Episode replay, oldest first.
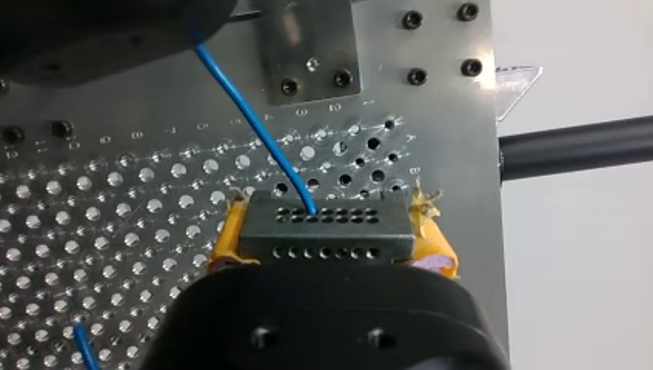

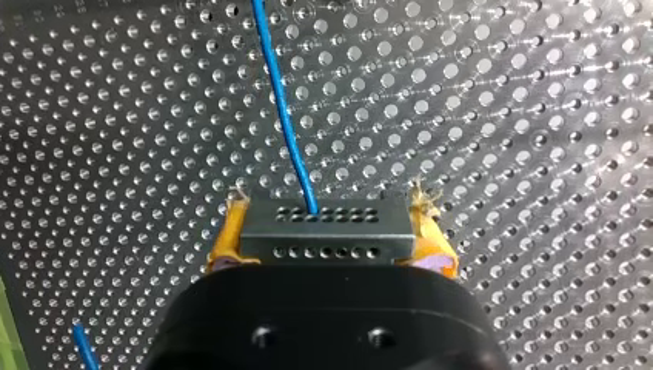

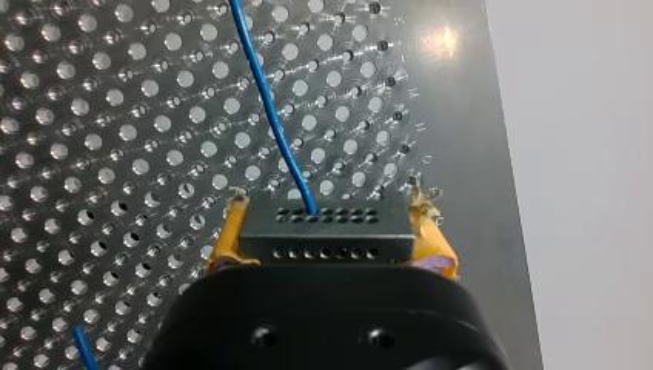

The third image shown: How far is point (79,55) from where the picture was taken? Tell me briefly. Close to 9.7 inches.
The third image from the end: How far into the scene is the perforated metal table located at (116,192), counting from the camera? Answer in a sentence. Its depth is about 11.5 inches.
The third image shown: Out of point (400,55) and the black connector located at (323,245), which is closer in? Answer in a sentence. That would be the black connector located at (323,245).
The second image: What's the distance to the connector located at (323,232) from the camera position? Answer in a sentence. The depth is 4.5 inches.
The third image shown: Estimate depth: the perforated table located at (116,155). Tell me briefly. 10.2 inches, roughly.
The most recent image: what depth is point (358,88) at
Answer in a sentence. Point (358,88) sits about 10.3 inches away.
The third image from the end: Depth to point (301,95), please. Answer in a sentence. The depth is 10.7 inches.
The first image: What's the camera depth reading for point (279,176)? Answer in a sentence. I'd estimate 11.3 inches.
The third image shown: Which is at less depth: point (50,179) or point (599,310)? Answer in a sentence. It's point (50,179).
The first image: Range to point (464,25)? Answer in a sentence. Its depth is about 10.3 inches.
